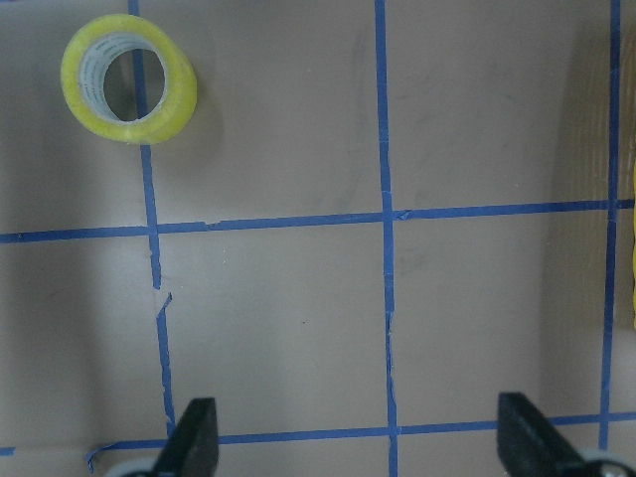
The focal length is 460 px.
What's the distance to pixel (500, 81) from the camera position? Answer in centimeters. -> It's about 46.4 centimeters away.
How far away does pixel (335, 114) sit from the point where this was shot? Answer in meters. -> Maybe 0.467 meters.
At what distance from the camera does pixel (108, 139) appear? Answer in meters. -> Depth: 0.470 meters.
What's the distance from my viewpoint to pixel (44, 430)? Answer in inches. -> Roughly 19.8 inches from the viewpoint.
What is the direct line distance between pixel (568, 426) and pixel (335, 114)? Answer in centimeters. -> It's about 42.4 centimeters.
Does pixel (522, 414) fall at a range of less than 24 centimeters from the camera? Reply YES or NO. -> YES.
